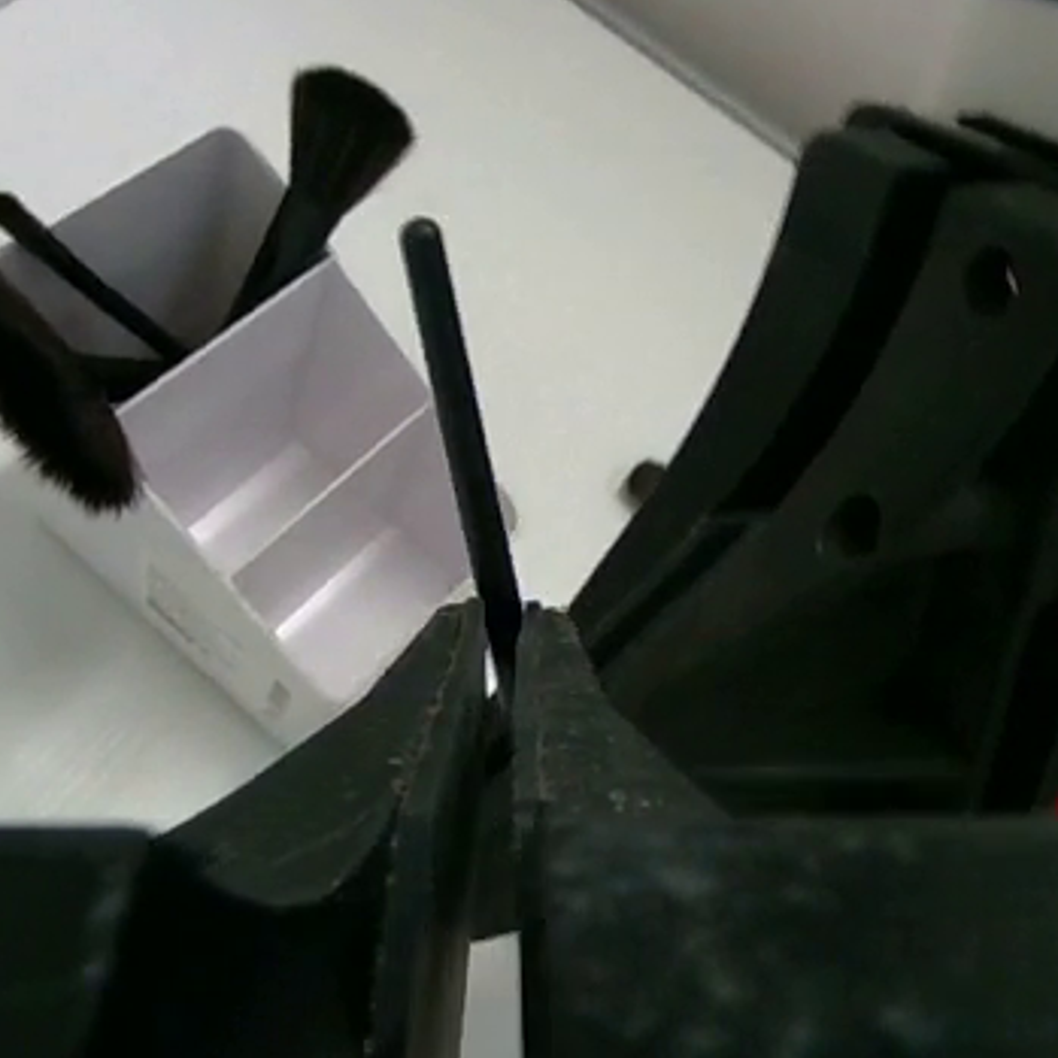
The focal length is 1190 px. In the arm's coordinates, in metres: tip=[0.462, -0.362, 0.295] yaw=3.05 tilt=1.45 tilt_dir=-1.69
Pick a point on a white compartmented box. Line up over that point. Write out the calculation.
White compartmented box: pixel (292, 541)
Going straight down, the gripper lands at: (337, 1010)
Gap right in the picture ≈ -0.030 m
Gap up in the picture ≈ 0.120 m
Picture right, in the arm's axes = (cos(yaw), sin(yaw)) = (cos(3.05), sin(3.05)) = (-0.996, 0.091)
Picture up, in the arm's axes = (-sin(yaw), cos(yaw)) = (-0.091, -0.996)
Move = gap right × picture right + gap up × picture up = -0.030 × (-0.996, 0.091) + 0.120 × (-0.091, -0.996) = (0.019, -0.122) m
Goal = tip + move = (0.462, -0.362) + (0.019, -0.122) = (0.481, -0.484) m
Length of the move = √(0.019² + (-0.122)²) = 0.123 m
Already lined up (within 0.02 m)? 0.123 ≥ 0.02, so no
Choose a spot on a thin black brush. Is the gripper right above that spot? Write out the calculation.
Thin black brush: pixel (16, 222)
Going straight down, the gripper lands at: (337, 1010)
Gap right in the picture ≈ -0.110 m
Gap up in the picture ≈ 0.161 m
Picture right, in the arm's axes = (cos(yaw), sin(yaw)) = (cos(3.05), sin(3.05)) = (-0.996, 0.091)
Picture up, in the arm's axes = (-sin(yaw), cos(yaw)) = (-0.091, -0.996)
Move = gap right × picture right + gap up × picture up = -0.110 × (-0.996, 0.091) + 0.161 × (-0.091, -0.996) = (0.095, -0.170) m
Goal = tip + move = (0.462, -0.362) + (0.095, -0.170) = (0.557, -0.532) m
Length of the move = √(0.095² + (-0.170)²) = 0.195 m
Lined up (within 0.02 m)? 0.195 ≥ 0.02, so no
